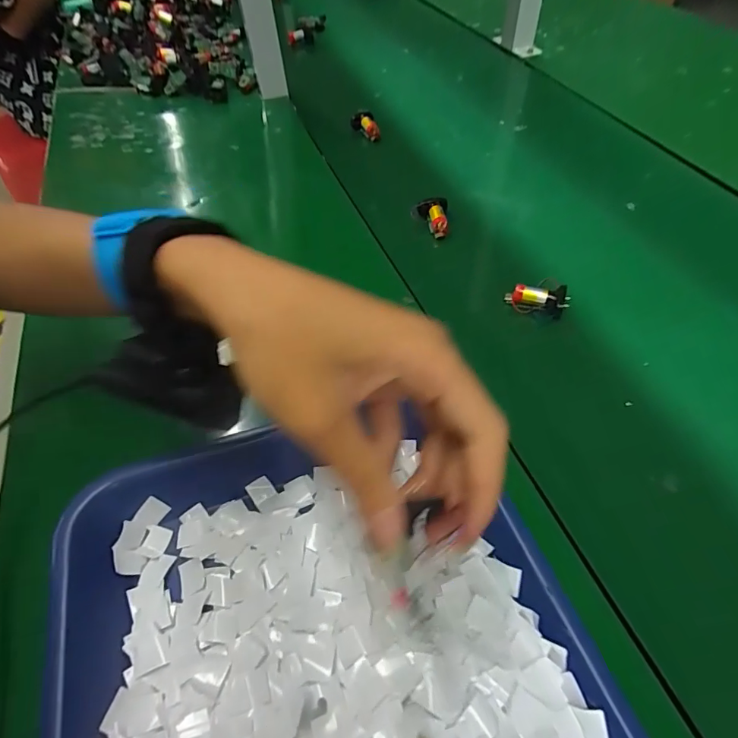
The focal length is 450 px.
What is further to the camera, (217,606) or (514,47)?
(514,47)

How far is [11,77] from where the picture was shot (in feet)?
3.450

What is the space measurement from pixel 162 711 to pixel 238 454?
5.26 inches

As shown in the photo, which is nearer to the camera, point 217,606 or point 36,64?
point 217,606

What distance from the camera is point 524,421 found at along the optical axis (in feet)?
1.261

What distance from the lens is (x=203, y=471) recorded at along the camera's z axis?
28.8 cm

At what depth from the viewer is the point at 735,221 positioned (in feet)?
1.602

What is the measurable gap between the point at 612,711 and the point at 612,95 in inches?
32.22

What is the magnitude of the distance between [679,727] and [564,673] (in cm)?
8.5

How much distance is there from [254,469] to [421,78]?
0.735m

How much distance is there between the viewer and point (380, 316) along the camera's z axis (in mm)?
166

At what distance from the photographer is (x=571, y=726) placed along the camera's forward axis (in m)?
0.209

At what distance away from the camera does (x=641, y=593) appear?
306 mm

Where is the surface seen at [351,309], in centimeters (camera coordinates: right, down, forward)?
(-0.7, -2.2, 16.7)

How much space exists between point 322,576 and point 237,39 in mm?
990

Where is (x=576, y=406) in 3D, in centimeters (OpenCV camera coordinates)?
(17.2, 3.1, 37.3)

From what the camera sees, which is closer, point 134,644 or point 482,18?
point 134,644

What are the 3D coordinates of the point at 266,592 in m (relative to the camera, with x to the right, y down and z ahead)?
(-0.059, 0.128, 0.259)

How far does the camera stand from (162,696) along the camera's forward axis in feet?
0.736

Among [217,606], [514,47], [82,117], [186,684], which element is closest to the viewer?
[186,684]

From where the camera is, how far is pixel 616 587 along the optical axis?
1.028ft

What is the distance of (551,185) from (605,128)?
0.097 m

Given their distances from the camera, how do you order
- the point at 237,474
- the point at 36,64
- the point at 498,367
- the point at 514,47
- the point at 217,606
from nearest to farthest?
the point at 217,606
the point at 237,474
the point at 498,367
the point at 514,47
the point at 36,64
